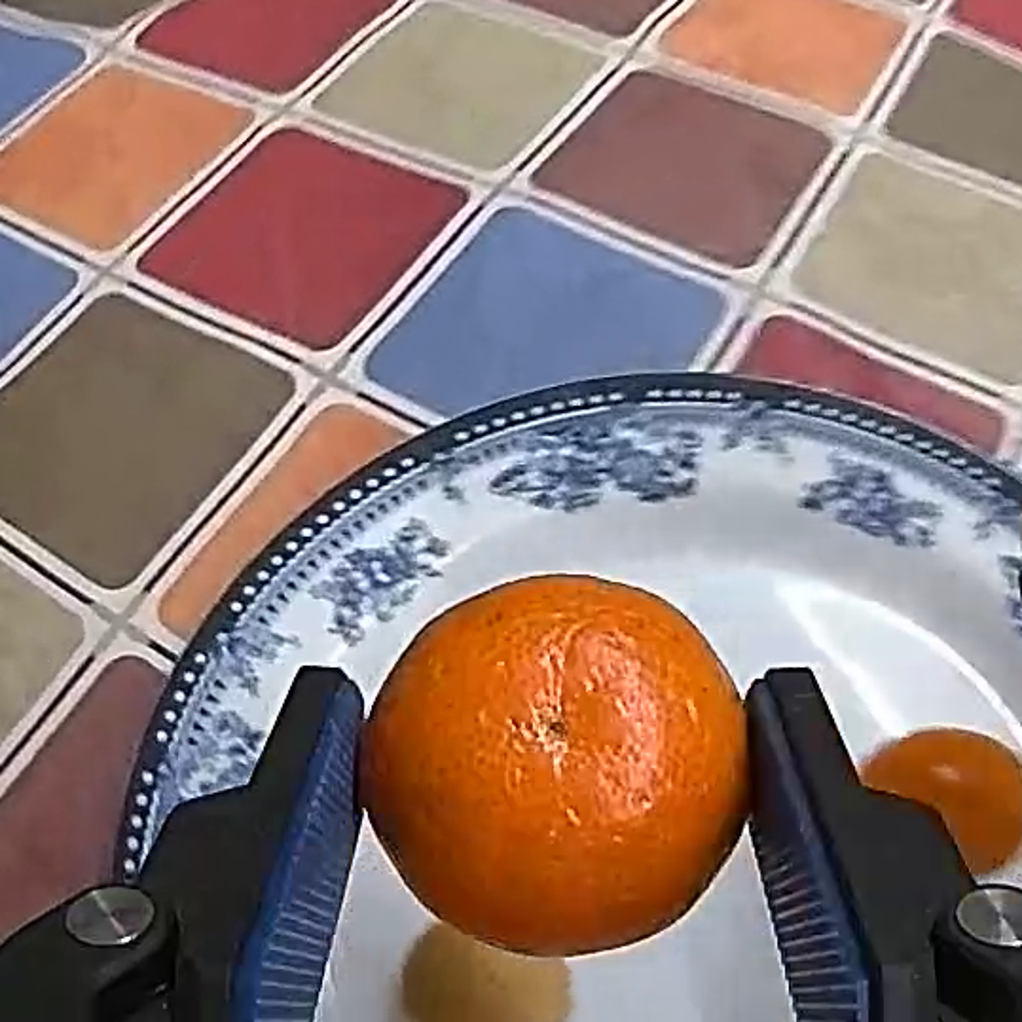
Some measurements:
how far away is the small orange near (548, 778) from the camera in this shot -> Around 0.098 m.
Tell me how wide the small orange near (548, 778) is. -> Around 0.037 m.
